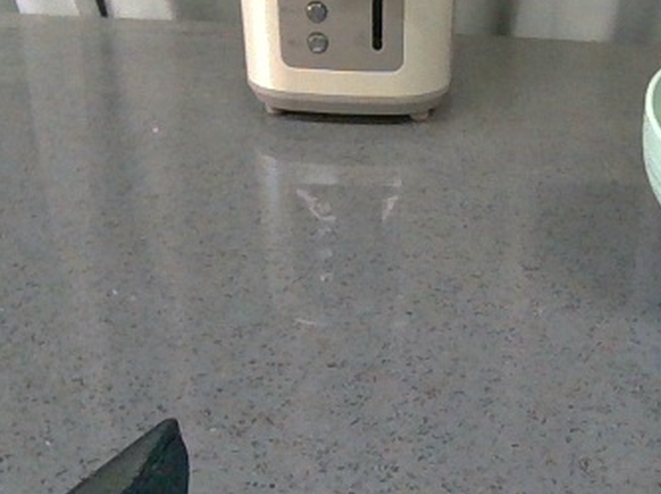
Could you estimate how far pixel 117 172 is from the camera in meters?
0.536

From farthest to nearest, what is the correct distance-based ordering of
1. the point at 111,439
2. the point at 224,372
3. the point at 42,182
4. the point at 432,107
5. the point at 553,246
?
the point at 432,107
the point at 42,182
the point at 553,246
the point at 224,372
the point at 111,439

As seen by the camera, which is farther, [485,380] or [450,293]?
[450,293]

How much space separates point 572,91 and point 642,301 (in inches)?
12.81

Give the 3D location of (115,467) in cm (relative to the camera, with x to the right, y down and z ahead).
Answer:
(-2.4, 2.5, 9.0)

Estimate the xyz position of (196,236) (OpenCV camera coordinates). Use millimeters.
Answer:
(-73, -6, 457)

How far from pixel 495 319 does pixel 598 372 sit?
5.8 cm

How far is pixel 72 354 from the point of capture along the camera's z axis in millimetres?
365

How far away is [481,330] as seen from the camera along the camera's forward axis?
366mm

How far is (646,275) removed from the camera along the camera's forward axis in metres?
0.401

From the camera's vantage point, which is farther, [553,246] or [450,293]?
[553,246]

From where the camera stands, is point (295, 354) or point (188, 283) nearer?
point (295, 354)

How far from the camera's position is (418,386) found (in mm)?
334

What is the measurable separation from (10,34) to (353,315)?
593mm

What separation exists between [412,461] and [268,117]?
0.375 m

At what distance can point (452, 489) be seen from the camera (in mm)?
282

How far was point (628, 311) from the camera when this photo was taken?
375 millimetres

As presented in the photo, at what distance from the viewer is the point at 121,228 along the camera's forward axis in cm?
46.7

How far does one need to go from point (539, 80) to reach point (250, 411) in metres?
0.473

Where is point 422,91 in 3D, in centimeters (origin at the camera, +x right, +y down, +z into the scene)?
(6.7, -11.1, 56.8)

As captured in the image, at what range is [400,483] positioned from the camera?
286 millimetres

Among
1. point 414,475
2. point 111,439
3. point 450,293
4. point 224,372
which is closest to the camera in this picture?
point 414,475

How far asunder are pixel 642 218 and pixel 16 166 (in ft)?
1.313
